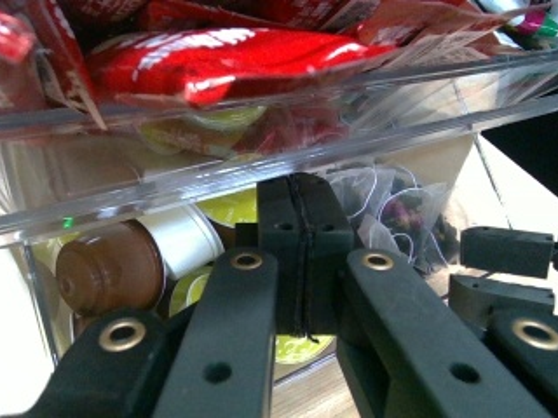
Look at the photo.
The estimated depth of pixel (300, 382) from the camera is 23.9 cm.
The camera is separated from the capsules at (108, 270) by 16.6 cm.
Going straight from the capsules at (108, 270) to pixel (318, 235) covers 12.0 cm.
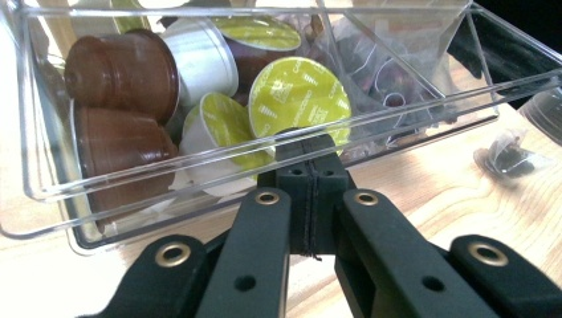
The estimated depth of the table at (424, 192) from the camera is 25.0 cm.
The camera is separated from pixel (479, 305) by 4.6 cm.
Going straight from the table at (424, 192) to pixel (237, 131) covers 18.9 cm.
